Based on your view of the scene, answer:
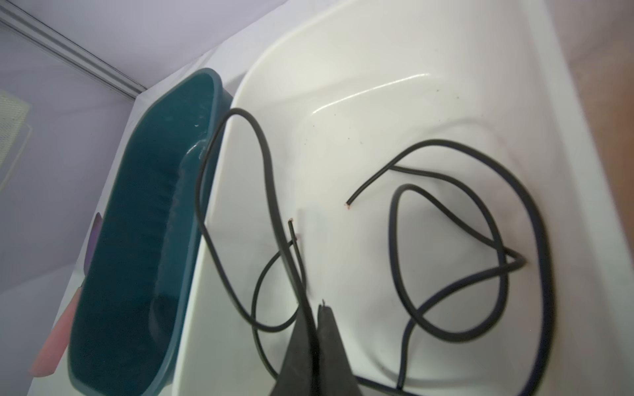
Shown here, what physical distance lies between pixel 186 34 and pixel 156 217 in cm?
32.2

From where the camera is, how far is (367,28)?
0.14 metres

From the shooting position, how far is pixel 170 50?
0.43 m

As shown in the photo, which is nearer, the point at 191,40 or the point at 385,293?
the point at 385,293

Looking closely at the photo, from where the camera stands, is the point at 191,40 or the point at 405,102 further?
the point at 191,40

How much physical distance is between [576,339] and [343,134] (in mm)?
149

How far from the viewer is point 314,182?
18.0 centimetres

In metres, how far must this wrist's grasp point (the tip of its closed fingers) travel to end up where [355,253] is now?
0.06

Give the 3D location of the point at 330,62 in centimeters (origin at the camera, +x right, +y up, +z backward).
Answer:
(1.2, 8.6, -15.9)

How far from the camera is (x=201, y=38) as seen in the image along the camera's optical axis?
0.40 meters

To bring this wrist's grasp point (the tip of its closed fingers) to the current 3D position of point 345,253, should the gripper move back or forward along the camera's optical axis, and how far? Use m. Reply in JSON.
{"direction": "forward", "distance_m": 0.057}

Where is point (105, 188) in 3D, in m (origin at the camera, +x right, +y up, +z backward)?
(-0.425, 0.005, -0.454)

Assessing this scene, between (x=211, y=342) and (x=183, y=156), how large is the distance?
237 millimetres

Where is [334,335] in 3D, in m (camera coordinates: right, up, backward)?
(0.007, -0.045, -0.075)

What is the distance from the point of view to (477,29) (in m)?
0.11

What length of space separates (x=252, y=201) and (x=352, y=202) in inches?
2.83

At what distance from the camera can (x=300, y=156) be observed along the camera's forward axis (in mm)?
192

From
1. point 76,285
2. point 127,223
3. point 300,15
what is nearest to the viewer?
point 127,223

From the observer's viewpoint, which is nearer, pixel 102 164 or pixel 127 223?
pixel 127 223

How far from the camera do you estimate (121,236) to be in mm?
233

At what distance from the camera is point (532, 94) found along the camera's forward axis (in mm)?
80

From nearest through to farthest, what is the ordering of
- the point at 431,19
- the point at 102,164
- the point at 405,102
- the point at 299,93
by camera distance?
the point at 431,19 → the point at 405,102 → the point at 299,93 → the point at 102,164

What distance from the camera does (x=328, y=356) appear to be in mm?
66

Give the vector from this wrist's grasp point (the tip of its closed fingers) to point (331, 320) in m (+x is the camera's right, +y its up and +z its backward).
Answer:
(0.008, 0.006, 0.012)

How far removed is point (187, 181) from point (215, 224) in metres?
0.18

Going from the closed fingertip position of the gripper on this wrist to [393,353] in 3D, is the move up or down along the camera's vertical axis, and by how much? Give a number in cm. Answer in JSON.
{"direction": "down", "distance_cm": 3.3}

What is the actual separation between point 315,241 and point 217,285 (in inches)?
2.72
